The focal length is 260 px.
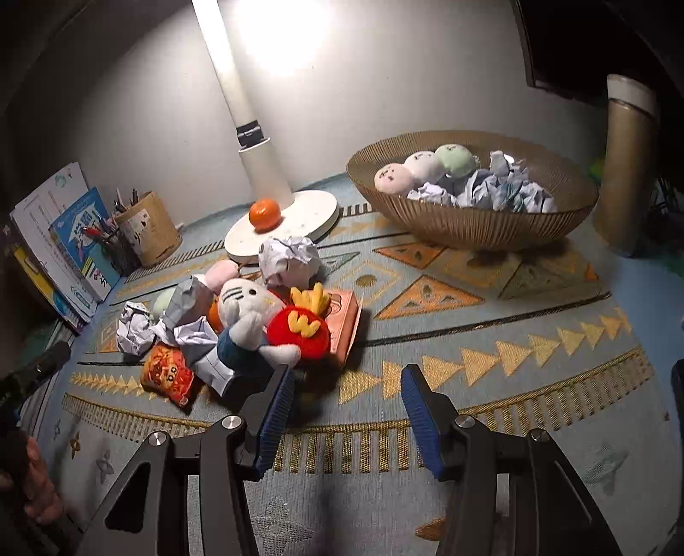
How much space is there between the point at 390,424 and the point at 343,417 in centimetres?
2.9

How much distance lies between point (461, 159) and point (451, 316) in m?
0.161

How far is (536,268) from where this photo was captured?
0.624 ft

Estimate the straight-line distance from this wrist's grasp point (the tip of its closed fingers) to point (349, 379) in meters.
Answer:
0.040

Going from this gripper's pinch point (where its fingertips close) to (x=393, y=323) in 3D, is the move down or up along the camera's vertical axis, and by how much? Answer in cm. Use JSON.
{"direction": "up", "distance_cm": 2.2}

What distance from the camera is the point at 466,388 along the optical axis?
0.142 m

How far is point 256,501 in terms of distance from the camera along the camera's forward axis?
0.119 meters

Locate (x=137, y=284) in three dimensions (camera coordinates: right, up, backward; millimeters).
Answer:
(-374, 34, -364)

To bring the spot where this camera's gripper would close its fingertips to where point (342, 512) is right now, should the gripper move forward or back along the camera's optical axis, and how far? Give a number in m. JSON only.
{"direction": "back", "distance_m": 0.020}

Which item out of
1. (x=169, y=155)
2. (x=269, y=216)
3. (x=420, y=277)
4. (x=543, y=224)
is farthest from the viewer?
(x=169, y=155)

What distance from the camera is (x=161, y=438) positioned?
0.198ft

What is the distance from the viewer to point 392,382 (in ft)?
0.520

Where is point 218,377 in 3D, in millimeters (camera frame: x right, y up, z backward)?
(-84, -49, -156)

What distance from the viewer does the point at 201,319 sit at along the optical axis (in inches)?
7.08

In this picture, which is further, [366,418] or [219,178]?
[219,178]

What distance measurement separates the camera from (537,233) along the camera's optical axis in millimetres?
144

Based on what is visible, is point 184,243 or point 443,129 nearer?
point 443,129

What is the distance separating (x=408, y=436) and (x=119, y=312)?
449mm

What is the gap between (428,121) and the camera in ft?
1.004

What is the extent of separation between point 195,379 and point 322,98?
14.91 inches

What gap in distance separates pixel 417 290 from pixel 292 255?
104mm

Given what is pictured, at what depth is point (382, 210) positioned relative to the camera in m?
0.213

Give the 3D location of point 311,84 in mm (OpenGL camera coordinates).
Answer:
(-48, 306, -272)

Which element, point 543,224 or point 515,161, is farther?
point 515,161

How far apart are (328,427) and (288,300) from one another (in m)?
0.113

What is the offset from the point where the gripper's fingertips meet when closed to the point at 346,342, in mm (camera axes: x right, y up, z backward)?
(-1, 11, -41)

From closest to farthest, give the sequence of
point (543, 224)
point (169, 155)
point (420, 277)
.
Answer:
point (543, 224) → point (420, 277) → point (169, 155)
